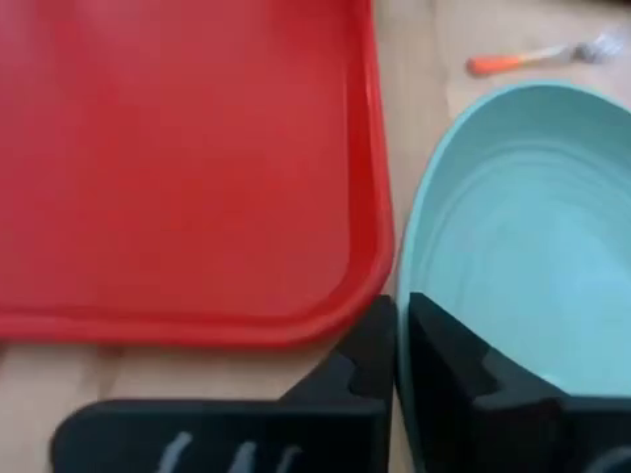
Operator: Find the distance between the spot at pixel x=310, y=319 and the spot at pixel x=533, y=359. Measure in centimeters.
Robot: ~9.3 cm
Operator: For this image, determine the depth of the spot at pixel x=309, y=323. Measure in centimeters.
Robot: The camera is 19.1 cm from the spot at pixel x=309, y=323.
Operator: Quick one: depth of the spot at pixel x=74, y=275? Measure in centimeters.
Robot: Close to 21.0 cm.
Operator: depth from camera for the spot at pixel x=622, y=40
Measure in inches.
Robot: About 16.7 in.
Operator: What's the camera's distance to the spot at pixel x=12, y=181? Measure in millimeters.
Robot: Estimated at 234 mm.
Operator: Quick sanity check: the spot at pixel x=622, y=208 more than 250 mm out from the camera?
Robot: nope
